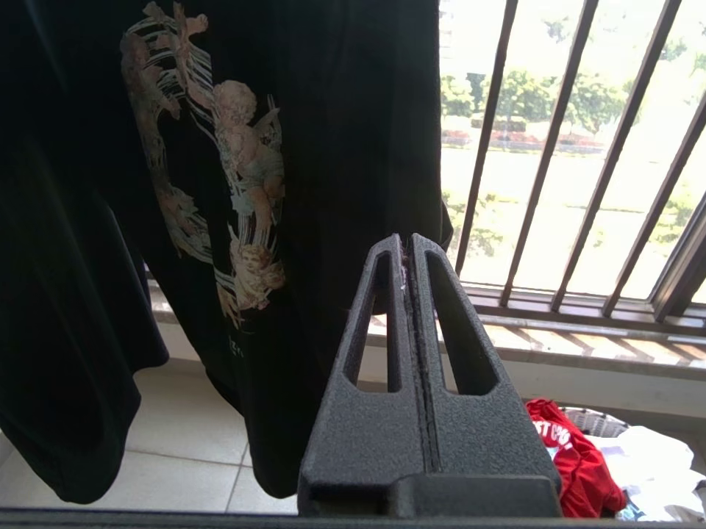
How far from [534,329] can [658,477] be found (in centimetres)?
42.9

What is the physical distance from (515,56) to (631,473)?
76.6 cm

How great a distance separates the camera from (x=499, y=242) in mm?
1104

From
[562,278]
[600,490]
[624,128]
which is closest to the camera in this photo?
[600,490]

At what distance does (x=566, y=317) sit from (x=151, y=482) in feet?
3.583

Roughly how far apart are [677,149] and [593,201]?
17.6 cm

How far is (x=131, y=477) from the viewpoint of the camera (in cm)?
116.1

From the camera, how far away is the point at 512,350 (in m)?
1.126

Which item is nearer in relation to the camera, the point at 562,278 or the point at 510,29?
the point at 510,29

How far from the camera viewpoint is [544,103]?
0.885 m

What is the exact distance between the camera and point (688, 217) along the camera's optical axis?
1.019m

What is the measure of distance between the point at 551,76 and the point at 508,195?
0.254 meters

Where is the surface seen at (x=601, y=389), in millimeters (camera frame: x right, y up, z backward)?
(629, -316, -1182)

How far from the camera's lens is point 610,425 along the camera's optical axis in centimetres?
91.5

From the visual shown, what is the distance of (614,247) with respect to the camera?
107.6 cm

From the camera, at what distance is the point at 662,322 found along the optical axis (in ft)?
3.702

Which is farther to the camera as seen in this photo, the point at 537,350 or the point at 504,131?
the point at 537,350

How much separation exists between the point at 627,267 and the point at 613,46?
489 mm

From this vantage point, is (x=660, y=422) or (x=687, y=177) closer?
(x=687, y=177)

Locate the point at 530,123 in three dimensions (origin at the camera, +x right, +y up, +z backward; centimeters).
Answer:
(34.1, 27.3, -91.0)

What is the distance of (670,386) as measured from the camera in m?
1.147

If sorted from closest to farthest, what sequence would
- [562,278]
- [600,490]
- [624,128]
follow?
[600,490] → [624,128] → [562,278]

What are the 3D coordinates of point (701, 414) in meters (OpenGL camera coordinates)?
(0.900, -0.387, -1.193)
